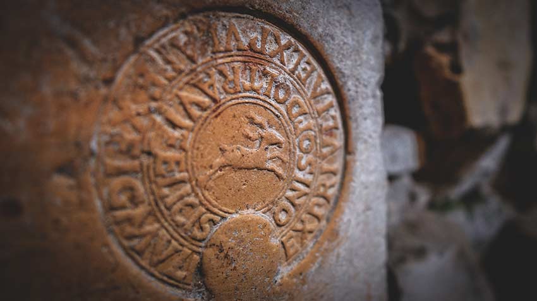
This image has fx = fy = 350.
Edge to edge, the animal carving spans 0.108 metres.
The carved stone seal is roughly 0.299 metres across.
The real-world width of the inner circular medallion at pixel column 241, row 156 is close to 0.128 metres.
From the viewpoint of this photo, the carved stone seal is 0.372 metres away.
